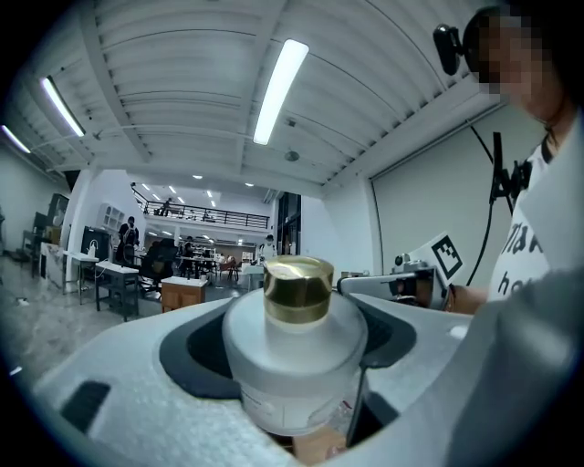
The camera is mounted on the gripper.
Q: Determine whether pixel 274,140 is located at a distance greater than 3 feet from the camera. Return a boolean.
A: True
Q: What's the camera's distance to pixel 325,168? Reply in plain English.
A: Seen from the camera, pixel 325,168 lies at a depth of 8.1 feet.
Q: Could you tell me how far apart pixel 325,168 and pixel 268,206 really are? Reply in plain English.
A: The 3D distance between pixel 325,168 and pixel 268,206 comes to 10.6 feet.
Q: Camera-to-pixel 342,140 range? Reply in plain English.
A: The camera sees pixel 342,140 at a depth of 5.8 feet.
Q: Is pixel 342,232 at less than 10 feet from the camera? Return a boolean.
A: True
Q: please estimate depth for pixel 362,191
Reply in plain English.
A: From where the picture was taken, pixel 362,191 is about 6.9 feet away.
Q: is pixel 228,112 nearer to camera compared to pixel 268,206
Return a boolean.
A: True
Q: Now find how far pixel 274,140 is from pixel 342,232. Reply in plain English.
A: The distance of pixel 342,232 from pixel 274,140 is about 6.4 feet.
